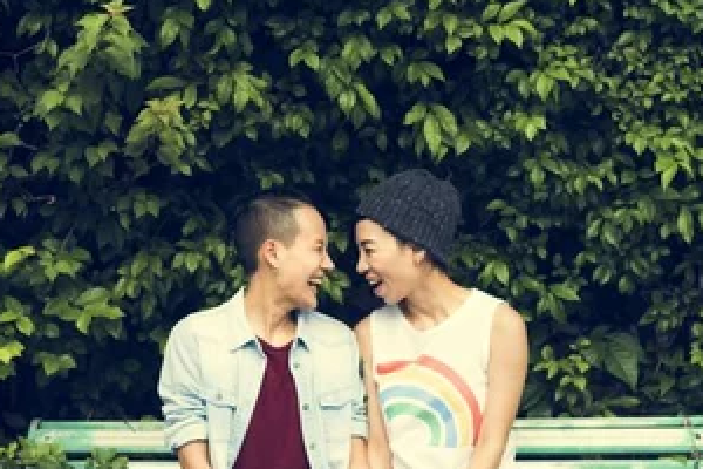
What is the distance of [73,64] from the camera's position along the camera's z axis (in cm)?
654

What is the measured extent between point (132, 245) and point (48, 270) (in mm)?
342

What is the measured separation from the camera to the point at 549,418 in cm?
672

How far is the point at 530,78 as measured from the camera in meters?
6.71

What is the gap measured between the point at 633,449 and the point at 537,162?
3.17ft

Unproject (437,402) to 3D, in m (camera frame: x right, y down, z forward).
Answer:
(0.25, 0.49, 6.25)

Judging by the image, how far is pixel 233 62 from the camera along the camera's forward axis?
6743 mm

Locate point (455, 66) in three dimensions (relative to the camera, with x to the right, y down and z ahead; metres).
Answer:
(0.34, -0.55, 6.89)

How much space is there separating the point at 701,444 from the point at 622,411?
47 cm

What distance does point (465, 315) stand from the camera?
20.6 ft

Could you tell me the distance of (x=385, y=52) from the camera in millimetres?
6720

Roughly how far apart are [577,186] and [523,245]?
290 mm

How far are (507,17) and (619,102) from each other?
46 centimetres

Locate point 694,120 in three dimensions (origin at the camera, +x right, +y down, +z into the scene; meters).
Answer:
(1.10, -0.36, 6.78)

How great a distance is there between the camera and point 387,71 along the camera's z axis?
6.84m

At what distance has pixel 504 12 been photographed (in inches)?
263

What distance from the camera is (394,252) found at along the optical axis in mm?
6222

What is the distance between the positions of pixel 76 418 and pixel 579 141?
189 centimetres
